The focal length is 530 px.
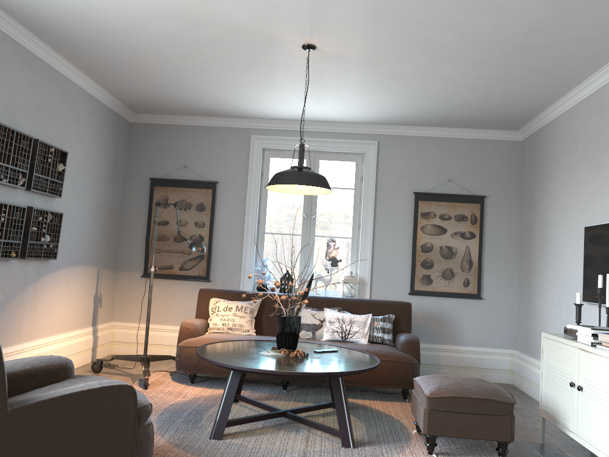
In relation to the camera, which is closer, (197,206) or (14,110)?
(14,110)

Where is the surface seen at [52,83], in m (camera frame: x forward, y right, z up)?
(4.46, -2.13, 1.20)

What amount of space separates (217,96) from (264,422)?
3140 millimetres

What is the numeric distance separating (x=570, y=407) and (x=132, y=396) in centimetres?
256

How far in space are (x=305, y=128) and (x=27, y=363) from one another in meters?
4.03

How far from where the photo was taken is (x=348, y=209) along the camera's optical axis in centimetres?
596

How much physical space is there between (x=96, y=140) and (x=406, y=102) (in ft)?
10.2

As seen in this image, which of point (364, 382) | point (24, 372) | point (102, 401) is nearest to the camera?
point (102, 401)

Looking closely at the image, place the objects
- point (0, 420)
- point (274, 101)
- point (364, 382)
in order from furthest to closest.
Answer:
point (274, 101)
point (364, 382)
point (0, 420)

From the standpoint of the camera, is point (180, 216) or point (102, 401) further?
point (180, 216)

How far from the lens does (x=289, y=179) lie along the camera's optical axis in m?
3.63

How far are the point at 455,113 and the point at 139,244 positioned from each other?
3.73 metres

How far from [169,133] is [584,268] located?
14.7 feet

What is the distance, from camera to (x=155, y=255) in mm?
5956

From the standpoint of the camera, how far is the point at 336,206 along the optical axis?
597 centimetres

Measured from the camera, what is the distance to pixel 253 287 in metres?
5.96

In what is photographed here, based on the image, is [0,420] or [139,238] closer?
[0,420]

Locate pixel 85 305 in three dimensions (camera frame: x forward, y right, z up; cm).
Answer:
(529, -220, -81)

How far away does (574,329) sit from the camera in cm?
355

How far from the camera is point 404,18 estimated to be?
3.38 m

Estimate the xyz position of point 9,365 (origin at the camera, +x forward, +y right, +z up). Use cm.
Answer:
(264, -148, -70)

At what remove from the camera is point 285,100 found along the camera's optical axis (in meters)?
5.25

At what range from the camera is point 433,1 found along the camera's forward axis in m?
3.15
